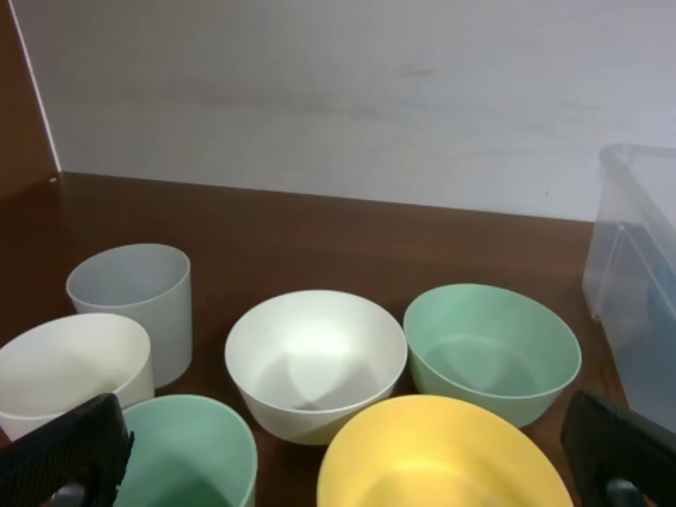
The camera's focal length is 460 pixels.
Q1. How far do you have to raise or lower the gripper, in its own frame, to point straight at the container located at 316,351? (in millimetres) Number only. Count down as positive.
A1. 151

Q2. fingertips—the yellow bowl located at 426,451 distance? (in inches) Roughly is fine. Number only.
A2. 8

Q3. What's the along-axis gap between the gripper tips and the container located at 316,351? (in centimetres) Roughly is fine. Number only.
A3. 21

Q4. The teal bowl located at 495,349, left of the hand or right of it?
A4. right

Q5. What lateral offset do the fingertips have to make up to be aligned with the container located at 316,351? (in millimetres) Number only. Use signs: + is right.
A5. -27

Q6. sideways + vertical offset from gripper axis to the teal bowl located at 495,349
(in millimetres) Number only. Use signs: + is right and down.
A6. [115, 158]

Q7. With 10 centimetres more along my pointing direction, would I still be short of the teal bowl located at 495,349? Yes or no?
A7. yes

